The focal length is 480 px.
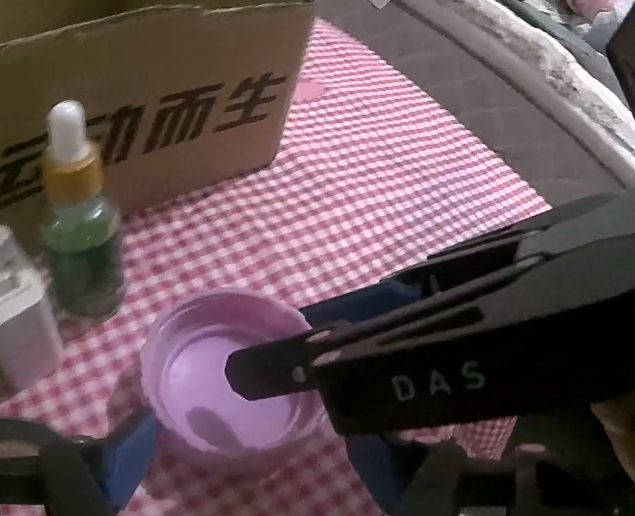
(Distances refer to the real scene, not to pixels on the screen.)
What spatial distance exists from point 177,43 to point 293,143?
141 mm

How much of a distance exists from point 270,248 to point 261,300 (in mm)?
60

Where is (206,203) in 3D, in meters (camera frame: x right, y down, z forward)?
(-0.059, -0.030, 0.255)

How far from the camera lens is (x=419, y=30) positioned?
2.188 ft

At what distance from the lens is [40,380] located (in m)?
0.168

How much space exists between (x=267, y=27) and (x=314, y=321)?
0.132m

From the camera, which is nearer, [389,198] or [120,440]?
[120,440]

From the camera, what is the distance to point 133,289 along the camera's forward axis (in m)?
0.208

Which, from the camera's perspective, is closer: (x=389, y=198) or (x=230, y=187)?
(x=230, y=187)

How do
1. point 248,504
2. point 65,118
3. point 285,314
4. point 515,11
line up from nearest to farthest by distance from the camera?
point 65,118 → point 248,504 → point 285,314 → point 515,11

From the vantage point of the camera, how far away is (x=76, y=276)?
0.547 feet

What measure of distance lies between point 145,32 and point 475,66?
0.575 m

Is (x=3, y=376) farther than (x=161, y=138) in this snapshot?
No

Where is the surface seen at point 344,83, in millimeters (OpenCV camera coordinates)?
(25, -146, 388)

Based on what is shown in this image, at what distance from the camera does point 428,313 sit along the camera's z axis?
11.9cm

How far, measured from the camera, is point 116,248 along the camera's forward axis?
6.88 inches

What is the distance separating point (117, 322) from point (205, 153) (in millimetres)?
98

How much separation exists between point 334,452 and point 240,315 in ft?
0.217

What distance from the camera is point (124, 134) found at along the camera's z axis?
0.631ft

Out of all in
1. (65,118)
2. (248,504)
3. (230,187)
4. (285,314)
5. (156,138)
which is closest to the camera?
(65,118)

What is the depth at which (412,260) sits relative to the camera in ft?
0.879

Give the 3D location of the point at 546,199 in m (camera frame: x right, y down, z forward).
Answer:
(0.319, -0.086, 0.615)

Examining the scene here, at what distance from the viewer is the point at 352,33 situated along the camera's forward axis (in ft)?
2.544
